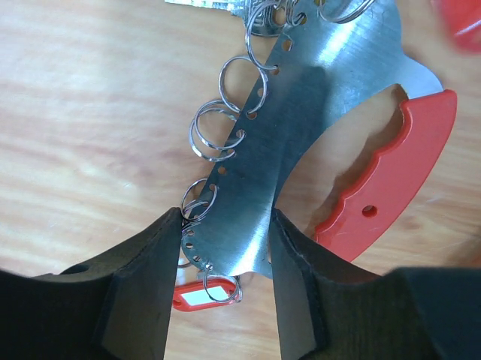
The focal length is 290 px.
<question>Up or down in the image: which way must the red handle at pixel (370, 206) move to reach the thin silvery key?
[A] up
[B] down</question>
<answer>A</answer>
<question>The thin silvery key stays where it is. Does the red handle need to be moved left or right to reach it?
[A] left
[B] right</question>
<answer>A</answer>
